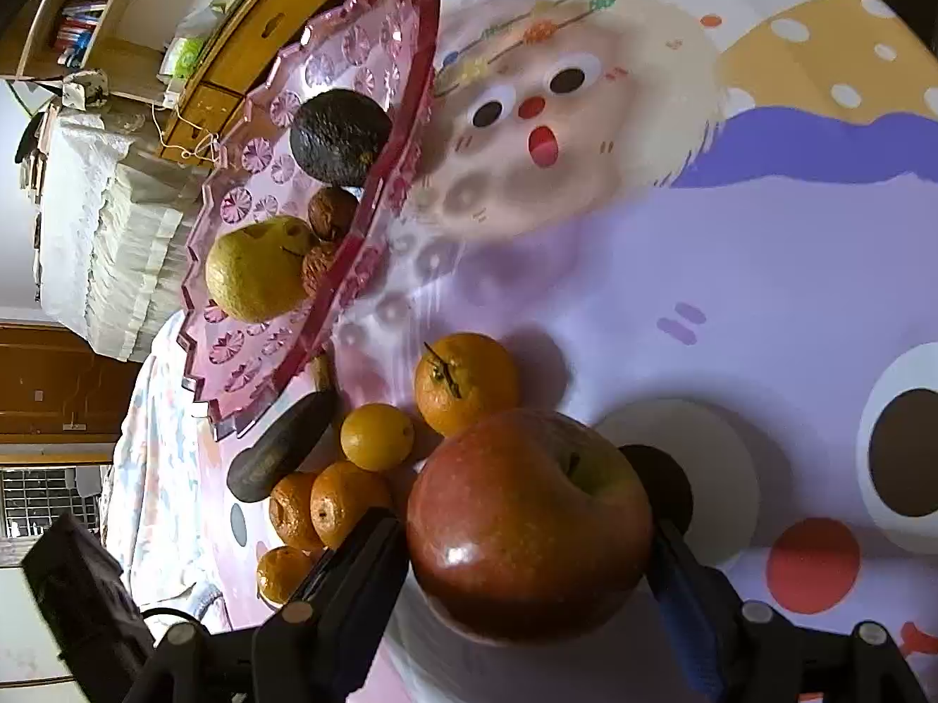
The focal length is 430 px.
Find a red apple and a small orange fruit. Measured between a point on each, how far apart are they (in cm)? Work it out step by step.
Red apple: at (530, 526), depth ≈ 8.6 cm
Small orange fruit: at (463, 377), depth ≈ 14.1 cm
Gap across the image ≈ 4.1 cm
Depth gap = 14.1 - 8.6 = 5.5 cm
Straight-line distance = √(gap across the image² + depth gap²) = √(4.1² + 5.5²) = 6.9 cm
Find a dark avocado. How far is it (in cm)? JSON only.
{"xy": [338, 135], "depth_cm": 16.8}
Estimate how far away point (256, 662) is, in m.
0.054
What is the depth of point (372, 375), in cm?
21.2
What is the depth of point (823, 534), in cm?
10.9
